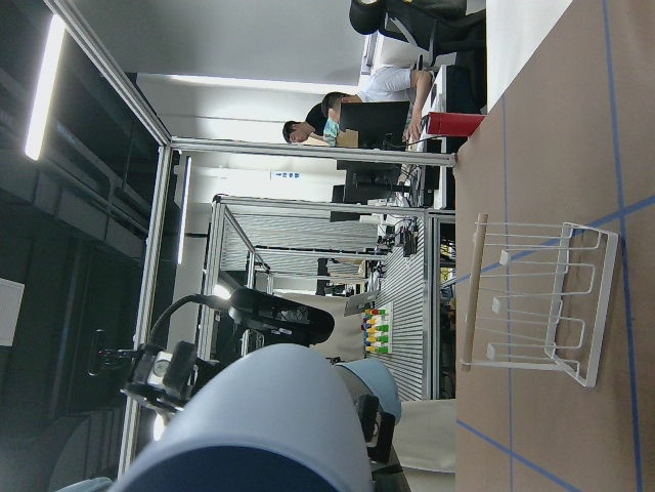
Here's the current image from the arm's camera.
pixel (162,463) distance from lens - 132 mm.
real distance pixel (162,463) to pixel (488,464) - 1114 mm.
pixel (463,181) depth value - 1415 mm.
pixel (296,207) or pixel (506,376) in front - Pixel (506,376).
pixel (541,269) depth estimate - 876 mm.
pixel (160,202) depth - 1434 mm.
